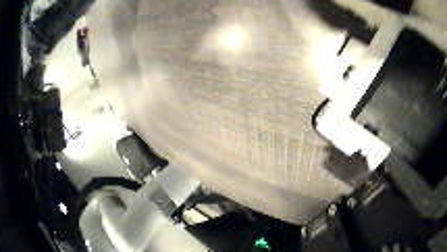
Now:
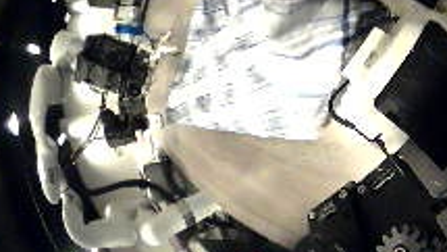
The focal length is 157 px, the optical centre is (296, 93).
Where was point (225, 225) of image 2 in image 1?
[218, 198]
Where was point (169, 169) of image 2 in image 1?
[145, 141]
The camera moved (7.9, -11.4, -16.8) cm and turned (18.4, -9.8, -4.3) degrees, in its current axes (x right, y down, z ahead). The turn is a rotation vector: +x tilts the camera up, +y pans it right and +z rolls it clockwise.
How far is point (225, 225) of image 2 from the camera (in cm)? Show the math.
Match in image 1: (218, 198)
Lens distortion: too large to triangulate
Depth ≈ 48.6 cm
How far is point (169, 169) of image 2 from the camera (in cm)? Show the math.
Match in image 1: (145, 141)
Lens distortion: too large to triangulate
Depth ≈ 137.6 cm
